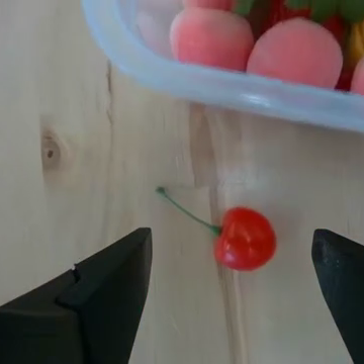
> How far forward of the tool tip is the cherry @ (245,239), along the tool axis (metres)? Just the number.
0.016
